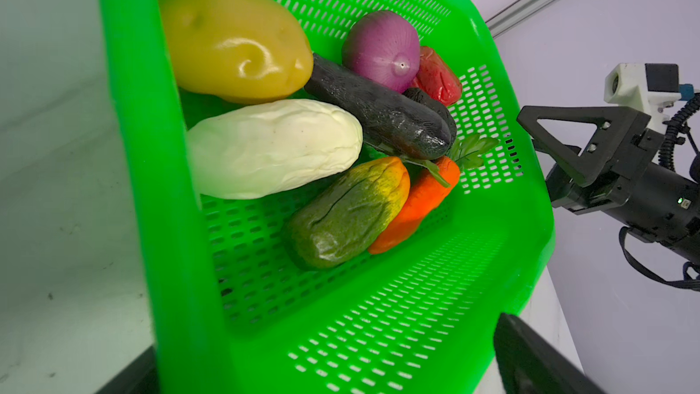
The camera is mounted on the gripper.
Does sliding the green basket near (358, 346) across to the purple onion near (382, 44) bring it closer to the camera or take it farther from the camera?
farther
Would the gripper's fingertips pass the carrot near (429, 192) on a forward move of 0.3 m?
yes
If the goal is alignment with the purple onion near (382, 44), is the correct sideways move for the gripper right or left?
right
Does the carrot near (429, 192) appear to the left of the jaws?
no
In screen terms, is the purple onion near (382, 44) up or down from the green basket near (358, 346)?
up
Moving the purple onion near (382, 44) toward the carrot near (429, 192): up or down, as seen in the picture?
down
